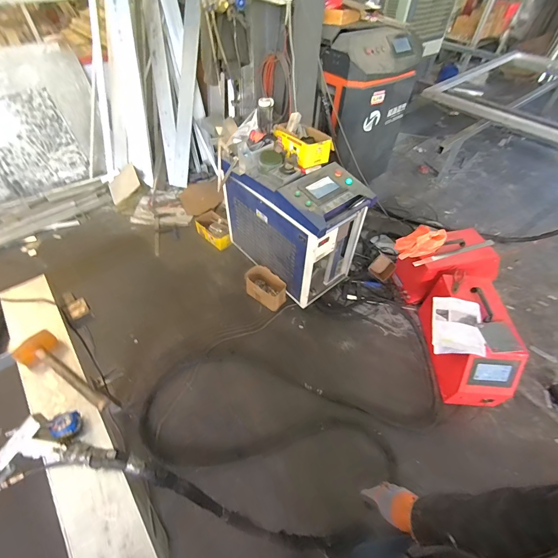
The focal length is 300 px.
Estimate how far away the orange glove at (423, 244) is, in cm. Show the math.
Opposite edges: (397, 258), (444, 230)
True size ≈ 30.3 cm
Size in pixels = √((444 − 397)² + (258 − 230)²) = 55 px
Distance from the camera = focal length × true size ÷ size in pixels = 300 × 30.3 ÷ 55 = 165.3 cm
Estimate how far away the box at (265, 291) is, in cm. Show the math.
Opposite edges: (246, 272), (285, 302)
True size ≈ 29.8 cm
Size in pixels = √((285 − 246)² + (302 − 272)²) = 49 px
Distance from the camera = focal length × true size ÷ size in pixels = 300 × 29.8 ÷ 49 = 182.4 cm
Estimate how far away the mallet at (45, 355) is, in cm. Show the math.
Opposite edges: (18, 346), (109, 400)
True size ≈ 31.3 cm
Size in pixels = √((109 − 18)² + (400 − 346)²) = 106 px
Distance from the camera = focal length × true size ÷ size in pixels = 300 × 31.3 ÷ 106 = 88.6 cm
